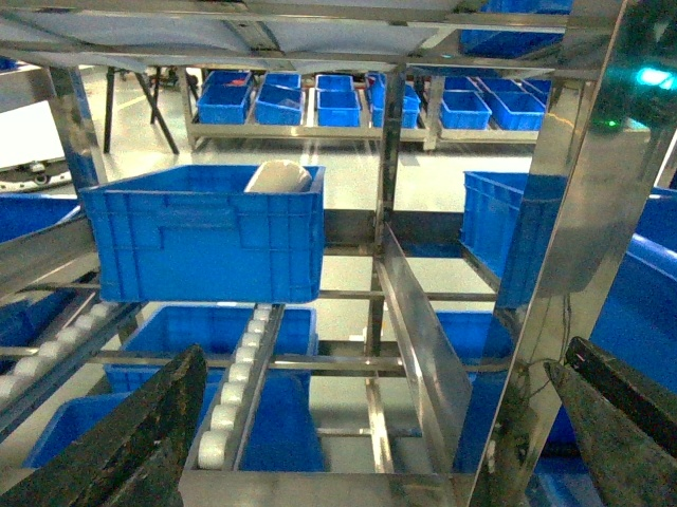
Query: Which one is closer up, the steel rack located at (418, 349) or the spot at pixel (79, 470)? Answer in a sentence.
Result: Checking the steel rack located at (418, 349) against the spot at pixel (79, 470), the one with less depth is the spot at pixel (79, 470).
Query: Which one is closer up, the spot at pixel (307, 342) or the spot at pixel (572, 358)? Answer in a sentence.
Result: Checking the spot at pixel (307, 342) against the spot at pixel (572, 358), the one with less depth is the spot at pixel (572, 358).
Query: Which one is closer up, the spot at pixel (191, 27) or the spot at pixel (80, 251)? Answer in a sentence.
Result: Checking the spot at pixel (191, 27) against the spot at pixel (80, 251), the one with less depth is the spot at pixel (191, 27).
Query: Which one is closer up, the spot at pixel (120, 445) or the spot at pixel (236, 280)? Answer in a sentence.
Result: Checking the spot at pixel (120, 445) against the spot at pixel (236, 280), the one with less depth is the spot at pixel (120, 445).
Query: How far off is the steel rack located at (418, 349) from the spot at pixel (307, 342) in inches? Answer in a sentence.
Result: The estimated distance from the steel rack located at (418, 349) to the spot at pixel (307, 342) is 23.6 in.
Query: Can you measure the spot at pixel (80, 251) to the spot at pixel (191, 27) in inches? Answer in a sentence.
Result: Between the spot at pixel (80, 251) and the spot at pixel (191, 27), the distance is 24.6 in.
